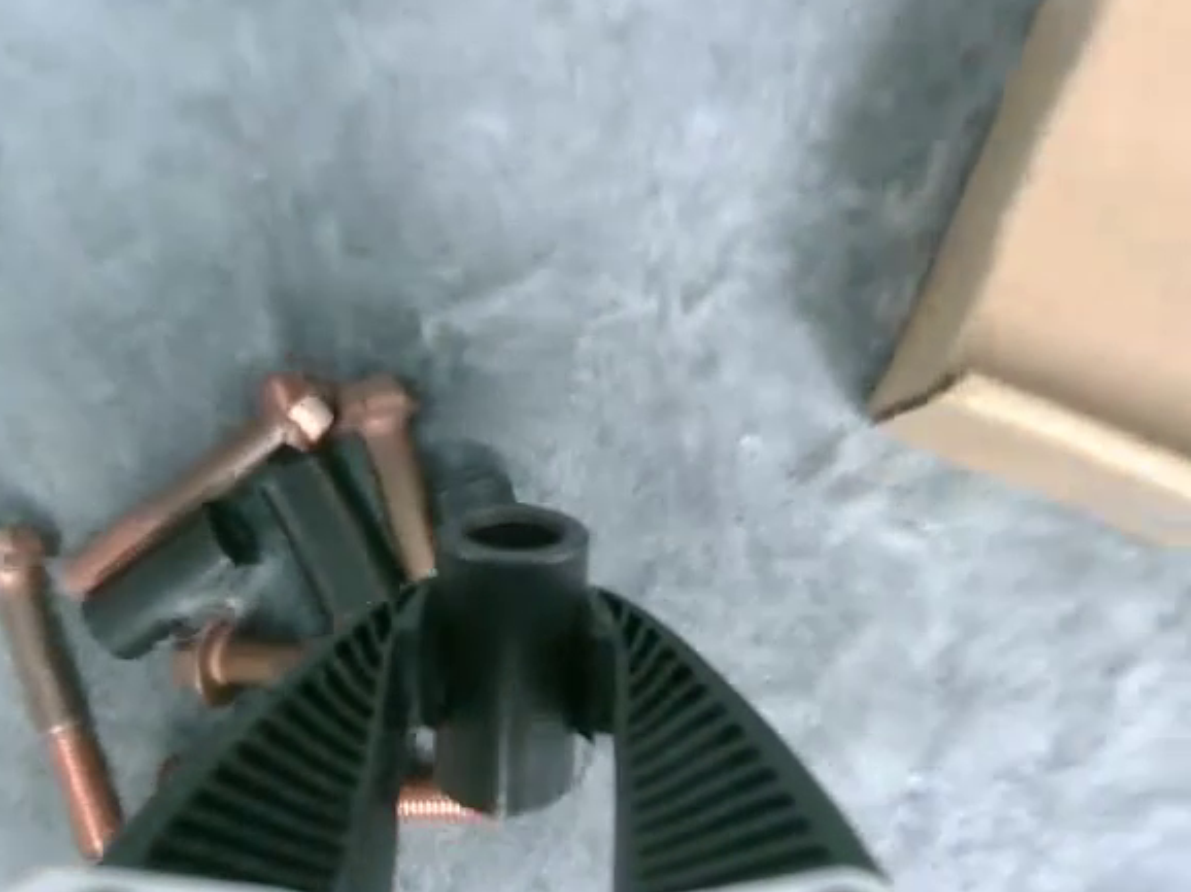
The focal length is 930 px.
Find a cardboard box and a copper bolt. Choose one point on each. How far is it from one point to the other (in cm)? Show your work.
Cardboard box: pixel (1041, 363), depth ≈ 18.4 cm
Copper bolt: pixel (295, 417), depth ≈ 18.8 cm
Offset across the image ≈ 14.9 cm
Depth offset = 18.8 − 18.4 = 0.4 cm
Distance = √(offset across the image² + depth offset²) = √(14.9² + 0.4²) = 14.9 cm
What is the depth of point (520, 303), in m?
0.199
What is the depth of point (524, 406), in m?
0.197
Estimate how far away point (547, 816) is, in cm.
19.2
